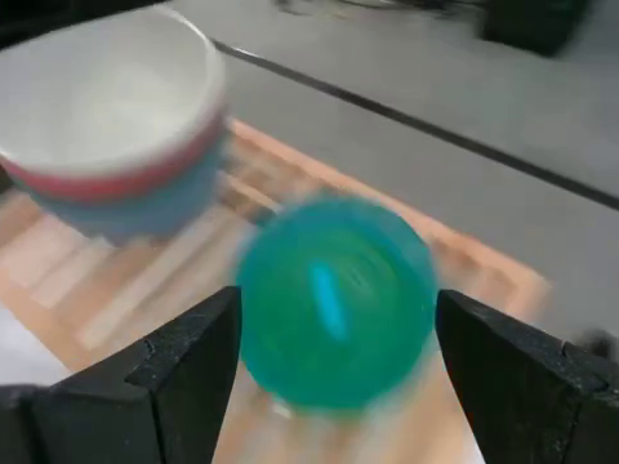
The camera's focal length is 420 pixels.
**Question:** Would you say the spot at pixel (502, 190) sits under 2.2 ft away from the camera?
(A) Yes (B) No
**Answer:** B

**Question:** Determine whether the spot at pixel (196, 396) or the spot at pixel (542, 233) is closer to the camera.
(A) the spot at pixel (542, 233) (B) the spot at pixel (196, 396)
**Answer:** B

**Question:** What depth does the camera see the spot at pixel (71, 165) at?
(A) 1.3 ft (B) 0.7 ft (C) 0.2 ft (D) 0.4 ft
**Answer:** B

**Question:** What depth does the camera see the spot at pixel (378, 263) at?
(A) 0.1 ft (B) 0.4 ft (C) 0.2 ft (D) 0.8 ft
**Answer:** D

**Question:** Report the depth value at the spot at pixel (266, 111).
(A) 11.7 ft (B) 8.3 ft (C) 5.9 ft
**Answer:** C

